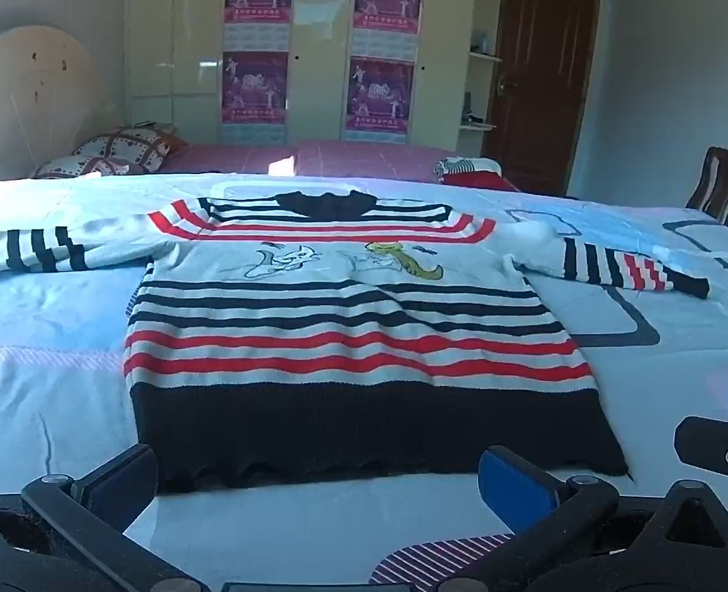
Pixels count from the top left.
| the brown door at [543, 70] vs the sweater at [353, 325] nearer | The sweater. |
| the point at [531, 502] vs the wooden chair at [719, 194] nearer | The point at [531, 502]. |
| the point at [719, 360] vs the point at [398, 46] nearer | The point at [719, 360]. |
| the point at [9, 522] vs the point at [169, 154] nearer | The point at [9, 522]. |
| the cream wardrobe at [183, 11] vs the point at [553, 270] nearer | The point at [553, 270]. |
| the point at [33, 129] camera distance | 5 feet. |
